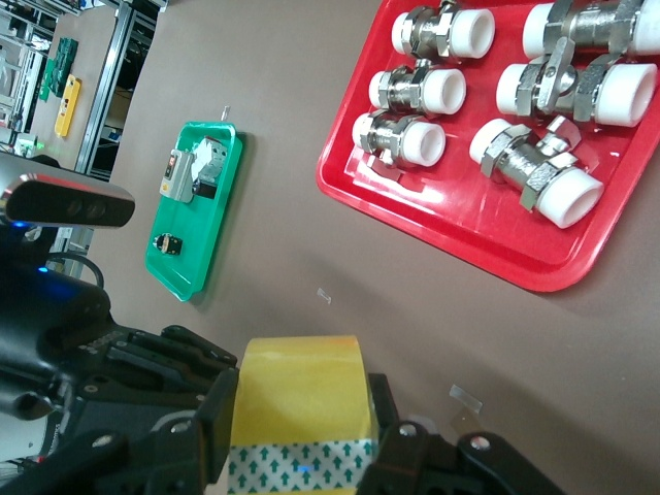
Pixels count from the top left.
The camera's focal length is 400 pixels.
farther from lens, the tape located at <299, 398> or point <79, 401>: point <79, 401>
point <564, 53> distance from point <593, 287>: 7 in
nearer to lens (point <318, 62> / point <106, 360>): point <106, 360>
depth at point <646, 194>: 11 in
more distant: point <205, 116> or point <564, 53>: point <205, 116>
point <593, 287> distance to camera: 12 in
est. distance the tape located at <299, 398> to point <79, 401>: 4 in
